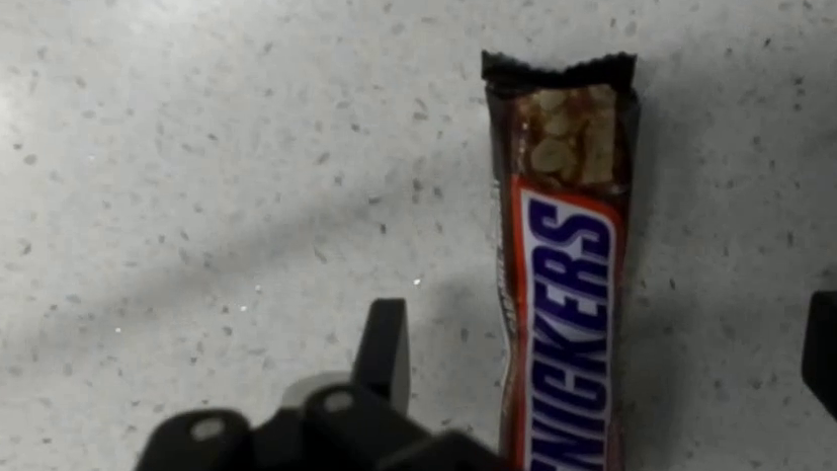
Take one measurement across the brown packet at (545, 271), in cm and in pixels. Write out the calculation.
Physical span ~ 2.9 cm
Endpoints: (498, 274), (622, 268)
Span in pixels = sqrt((622 - 498)**2 + (274 - 268)**2) = 124 px
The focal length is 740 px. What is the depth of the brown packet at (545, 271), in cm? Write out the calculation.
Depth = focal length * physical span / span in pixels = 740 * 2.9 / 124 = 17.3 cm
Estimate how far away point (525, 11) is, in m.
0.177
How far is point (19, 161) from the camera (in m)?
0.192
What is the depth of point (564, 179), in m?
0.163
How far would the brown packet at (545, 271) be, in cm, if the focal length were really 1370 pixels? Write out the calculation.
Depth = focal length * physical span / span in pixels = 1370 * 2.9 / 124 = 32.0 cm
